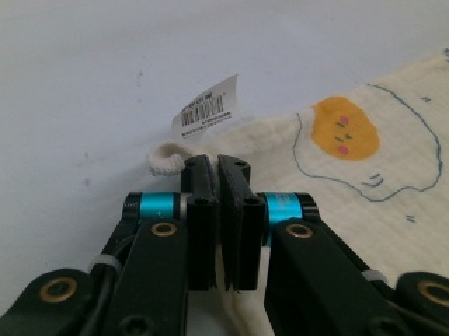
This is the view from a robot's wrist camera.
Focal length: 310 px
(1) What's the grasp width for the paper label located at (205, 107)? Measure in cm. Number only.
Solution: 1.2
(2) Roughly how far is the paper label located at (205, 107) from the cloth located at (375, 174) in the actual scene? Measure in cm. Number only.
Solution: 8.3
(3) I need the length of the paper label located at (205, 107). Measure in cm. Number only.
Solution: 2.8
